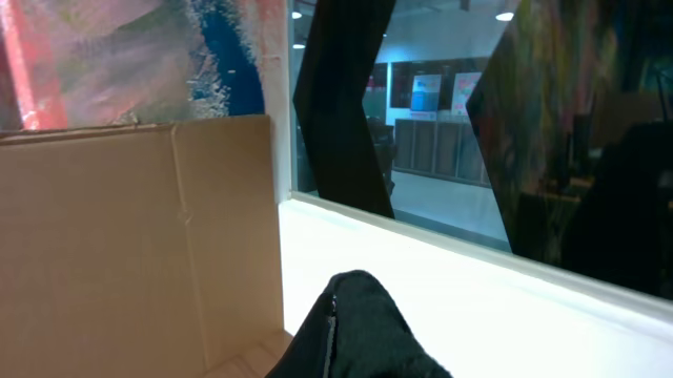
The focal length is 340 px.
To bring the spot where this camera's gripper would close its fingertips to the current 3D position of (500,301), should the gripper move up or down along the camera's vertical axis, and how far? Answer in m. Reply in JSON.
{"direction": "down", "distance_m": 0.129}

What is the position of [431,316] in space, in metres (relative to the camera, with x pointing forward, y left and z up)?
(0.574, -0.156, -0.214)

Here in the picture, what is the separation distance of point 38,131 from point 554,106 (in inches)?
27.85

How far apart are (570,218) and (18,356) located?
2.679ft

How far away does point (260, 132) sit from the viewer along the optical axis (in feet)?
2.440

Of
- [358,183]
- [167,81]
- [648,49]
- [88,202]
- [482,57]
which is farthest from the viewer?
[358,183]

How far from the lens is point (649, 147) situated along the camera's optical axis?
38.2 centimetres

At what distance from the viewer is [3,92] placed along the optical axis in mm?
449

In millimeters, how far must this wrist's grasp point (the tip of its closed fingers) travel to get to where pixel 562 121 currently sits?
461

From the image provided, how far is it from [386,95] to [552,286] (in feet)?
1.289

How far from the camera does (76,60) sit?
1.628 ft

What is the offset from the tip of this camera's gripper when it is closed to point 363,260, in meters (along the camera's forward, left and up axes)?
(0.569, -0.048, -0.105)

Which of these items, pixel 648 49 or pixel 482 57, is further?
pixel 482 57

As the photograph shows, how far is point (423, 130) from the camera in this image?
0.572 m

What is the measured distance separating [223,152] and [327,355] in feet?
2.205

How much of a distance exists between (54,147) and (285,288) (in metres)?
0.558

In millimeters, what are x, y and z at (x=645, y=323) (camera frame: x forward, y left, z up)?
(385, -348, -153)

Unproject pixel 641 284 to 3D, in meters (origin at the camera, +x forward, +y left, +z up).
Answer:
(0.408, -0.366, -0.114)

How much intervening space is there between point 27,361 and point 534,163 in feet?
2.634

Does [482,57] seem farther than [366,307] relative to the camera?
Yes

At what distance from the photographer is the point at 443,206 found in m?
0.573

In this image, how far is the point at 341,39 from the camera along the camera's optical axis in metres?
0.658

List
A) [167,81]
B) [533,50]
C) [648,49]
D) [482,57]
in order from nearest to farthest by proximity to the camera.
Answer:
[648,49] < [533,50] < [482,57] < [167,81]

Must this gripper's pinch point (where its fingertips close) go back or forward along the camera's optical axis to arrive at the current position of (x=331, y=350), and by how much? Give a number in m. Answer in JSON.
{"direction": "back", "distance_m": 0.028}

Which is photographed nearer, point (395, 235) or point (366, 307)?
point (366, 307)

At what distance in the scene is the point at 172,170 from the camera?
2.035 feet

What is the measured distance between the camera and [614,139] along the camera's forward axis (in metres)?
0.401
